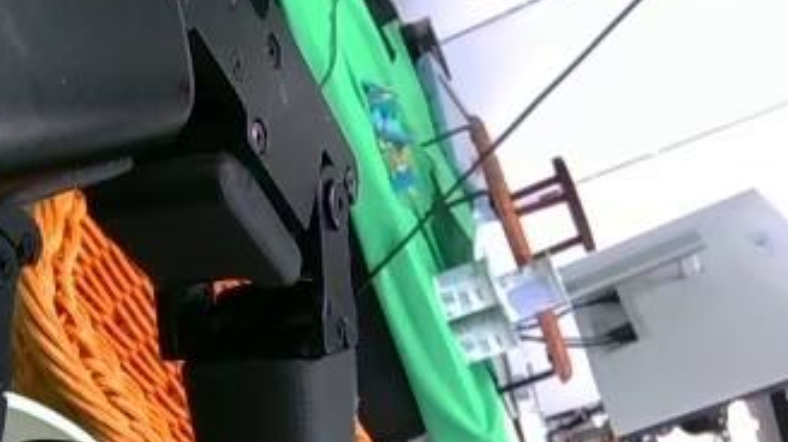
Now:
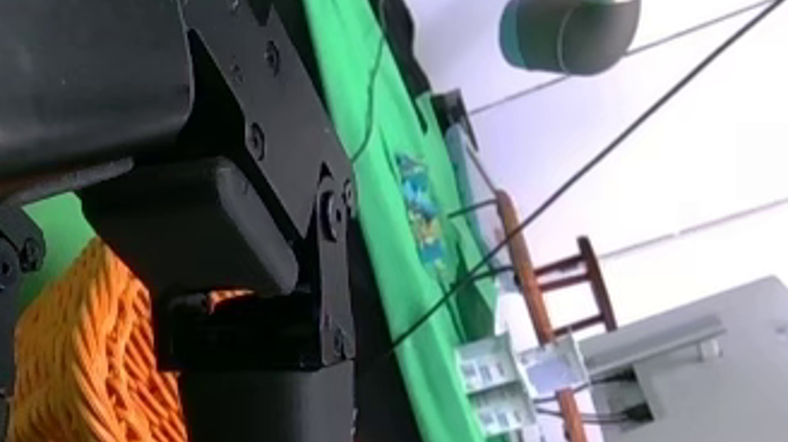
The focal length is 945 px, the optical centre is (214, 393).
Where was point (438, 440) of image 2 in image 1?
[421, 369]
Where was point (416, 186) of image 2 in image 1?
[386, 114]
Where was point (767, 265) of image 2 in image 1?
[746, 178]
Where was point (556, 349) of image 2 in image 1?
[534, 271]
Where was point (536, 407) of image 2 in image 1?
[519, 332]
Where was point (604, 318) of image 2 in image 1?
[582, 239]
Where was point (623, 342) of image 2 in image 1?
[604, 264]
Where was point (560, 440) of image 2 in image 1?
[544, 364]
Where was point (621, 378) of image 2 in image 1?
[603, 300]
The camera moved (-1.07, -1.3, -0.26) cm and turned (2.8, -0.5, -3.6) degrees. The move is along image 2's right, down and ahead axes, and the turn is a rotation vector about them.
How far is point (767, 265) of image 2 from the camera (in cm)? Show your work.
Same point in image 1: (746, 178)
Lens distortion: too large to triangulate
Depth ≈ 204.4 cm
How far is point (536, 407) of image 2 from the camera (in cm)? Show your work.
Same point in image 1: (519, 332)
Lens distortion: small
Without the rotation = (519, 332) rotated by (-2.8, 0.5, 3.6) degrees = (529, 398)
Parallax in y = 398 - 407 = -9 px, too small to triangulate
Depth ≈ 99.5 cm
